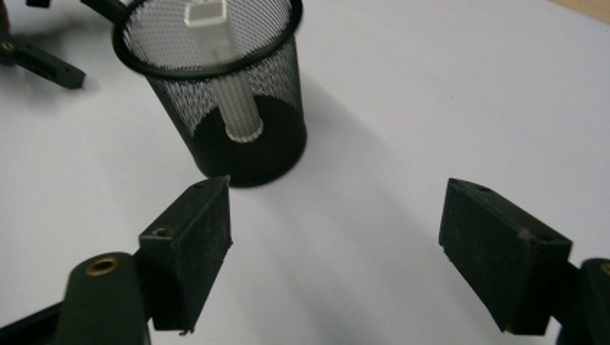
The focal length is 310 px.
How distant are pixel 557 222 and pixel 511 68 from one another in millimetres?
137

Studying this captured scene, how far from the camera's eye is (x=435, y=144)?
22.0cm

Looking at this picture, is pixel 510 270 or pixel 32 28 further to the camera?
pixel 32 28

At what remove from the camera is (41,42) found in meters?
0.312

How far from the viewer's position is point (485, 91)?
24.4 cm

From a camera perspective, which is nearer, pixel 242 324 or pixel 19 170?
pixel 242 324

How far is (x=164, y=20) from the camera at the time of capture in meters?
0.168

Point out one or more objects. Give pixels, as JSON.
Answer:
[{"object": "stick", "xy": [238, 107]}]

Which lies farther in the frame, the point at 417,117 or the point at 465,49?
the point at 465,49

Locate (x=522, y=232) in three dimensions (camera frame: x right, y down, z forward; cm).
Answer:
(4.8, 1.3, 6.8)

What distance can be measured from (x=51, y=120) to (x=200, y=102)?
0.188 metres

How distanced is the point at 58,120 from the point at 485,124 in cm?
33.5

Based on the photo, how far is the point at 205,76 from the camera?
0.126 m

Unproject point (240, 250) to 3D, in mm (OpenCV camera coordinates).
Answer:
(-38, 47, 188)

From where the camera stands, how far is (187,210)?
0.077m

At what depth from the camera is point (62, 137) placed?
244 millimetres

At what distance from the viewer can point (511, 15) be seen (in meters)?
0.293

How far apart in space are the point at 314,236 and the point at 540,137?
0.175 m
